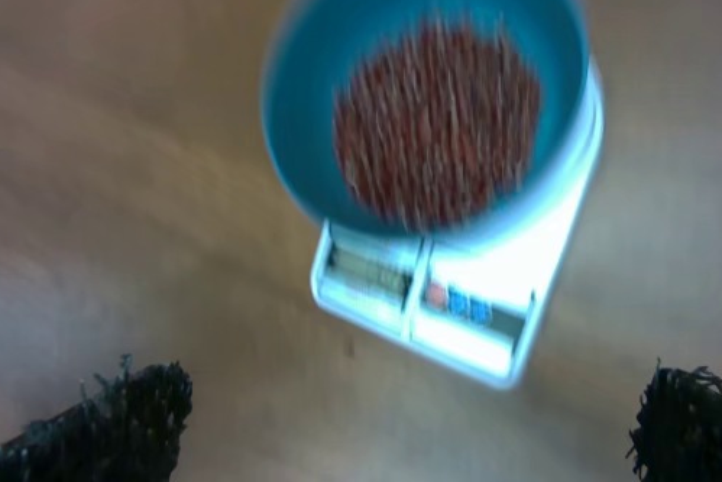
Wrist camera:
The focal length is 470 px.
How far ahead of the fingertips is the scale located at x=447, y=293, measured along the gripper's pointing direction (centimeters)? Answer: 17.5 centimeters
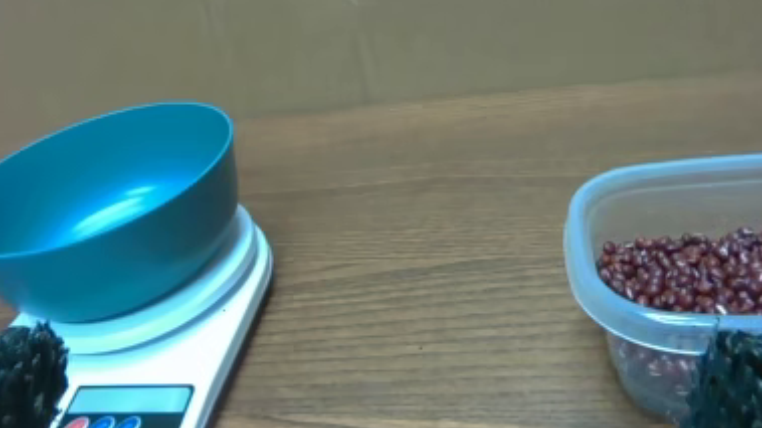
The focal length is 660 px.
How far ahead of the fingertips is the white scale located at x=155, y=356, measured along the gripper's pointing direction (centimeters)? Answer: 18.9 centimeters
